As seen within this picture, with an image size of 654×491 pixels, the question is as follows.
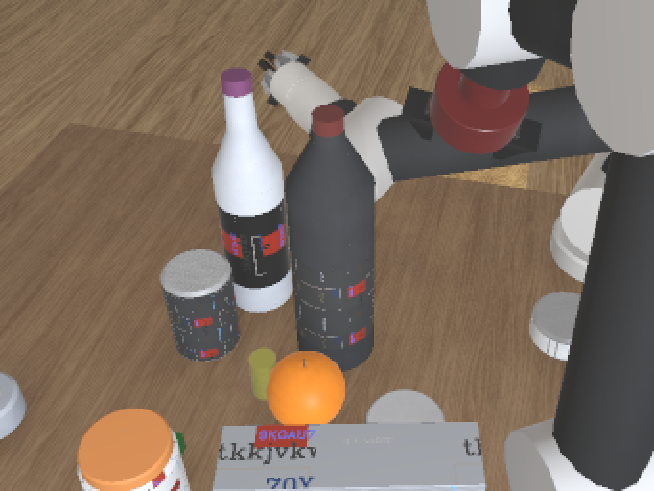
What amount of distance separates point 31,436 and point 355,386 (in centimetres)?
33.4

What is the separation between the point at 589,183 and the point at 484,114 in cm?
33.0

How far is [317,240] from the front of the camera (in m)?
0.74

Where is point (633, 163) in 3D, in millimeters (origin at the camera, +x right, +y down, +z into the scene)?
(164, -43, 394)

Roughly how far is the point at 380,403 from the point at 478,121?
265mm

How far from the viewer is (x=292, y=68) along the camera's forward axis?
3.511ft

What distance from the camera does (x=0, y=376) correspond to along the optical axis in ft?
2.77

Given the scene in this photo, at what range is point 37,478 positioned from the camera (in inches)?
31.18

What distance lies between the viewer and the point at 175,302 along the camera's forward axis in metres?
0.83

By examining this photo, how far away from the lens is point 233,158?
0.81 m

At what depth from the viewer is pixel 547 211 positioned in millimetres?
1070

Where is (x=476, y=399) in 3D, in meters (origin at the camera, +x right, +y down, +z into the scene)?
(0.164, 0.169, 0.833)

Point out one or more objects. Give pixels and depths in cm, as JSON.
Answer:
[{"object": "jar", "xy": [135, 480], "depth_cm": 65.4}, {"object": "bottle", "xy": [332, 242], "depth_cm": 74.3}, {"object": "can", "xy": [202, 303], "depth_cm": 82.8}]

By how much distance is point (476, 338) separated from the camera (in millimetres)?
899
